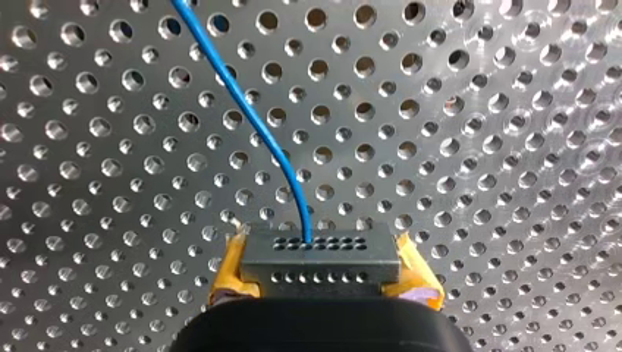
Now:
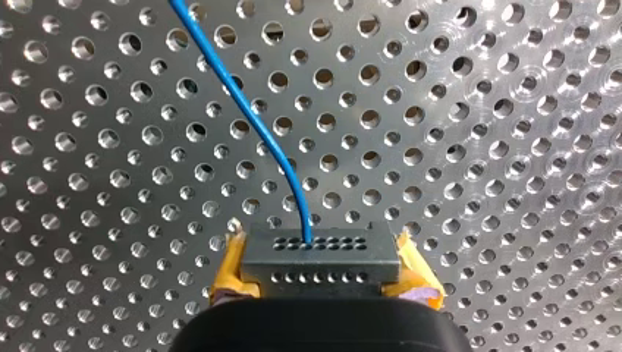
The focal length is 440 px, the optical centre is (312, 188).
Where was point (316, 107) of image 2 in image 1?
[310, 99]
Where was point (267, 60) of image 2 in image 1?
[261, 50]
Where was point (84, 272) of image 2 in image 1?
[76, 259]
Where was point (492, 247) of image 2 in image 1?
[482, 240]
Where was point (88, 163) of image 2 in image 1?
[80, 151]
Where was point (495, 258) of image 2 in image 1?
[485, 251]
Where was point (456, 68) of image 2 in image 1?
[452, 61]
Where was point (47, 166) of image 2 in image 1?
[38, 154]
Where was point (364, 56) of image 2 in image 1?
[360, 47]
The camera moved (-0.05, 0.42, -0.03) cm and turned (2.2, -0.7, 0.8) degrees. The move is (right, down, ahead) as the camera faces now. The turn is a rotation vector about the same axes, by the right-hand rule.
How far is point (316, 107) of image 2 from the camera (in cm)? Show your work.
Same point in image 1: (310, 99)
Lens distortion: small
With the camera's turn undone = (310, 99) rotated by (-2.2, 0.7, -0.8) degrees = (314, 116)
Shift in y = 116 − 107 = 9 px, too small to triangulate
Depth ≈ 19.9 cm
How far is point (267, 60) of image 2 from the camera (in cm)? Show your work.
Same point in image 1: (261, 50)
Lens distortion: small
With the camera's turn undone = (261, 50) rotated by (-2.2, 0.7, -0.8) degrees = (265, 69)
Shift in y = 69 − 60 = 9 px, too small to triangulate
Depth ≈ 19.0 cm
